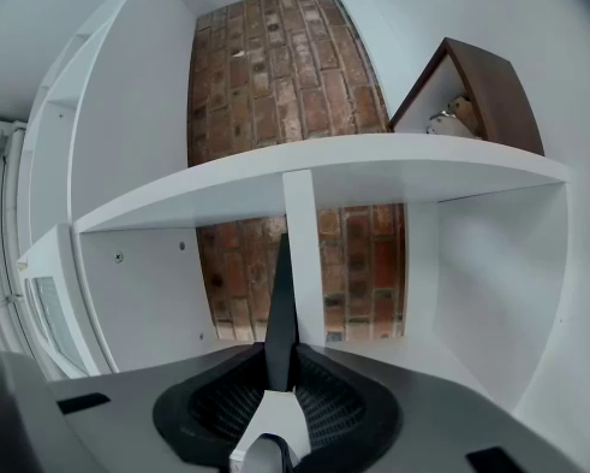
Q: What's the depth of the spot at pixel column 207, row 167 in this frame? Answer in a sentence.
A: The camera is 9.5 cm from the spot at pixel column 207, row 167.
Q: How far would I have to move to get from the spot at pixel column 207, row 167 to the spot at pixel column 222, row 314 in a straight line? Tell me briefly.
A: About 44.3 cm, straight-line.
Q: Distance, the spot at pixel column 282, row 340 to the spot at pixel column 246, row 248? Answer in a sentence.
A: It's about 33.6 cm.
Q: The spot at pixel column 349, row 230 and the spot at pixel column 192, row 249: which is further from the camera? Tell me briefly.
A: Probably the spot at pixel column 349, row 230.
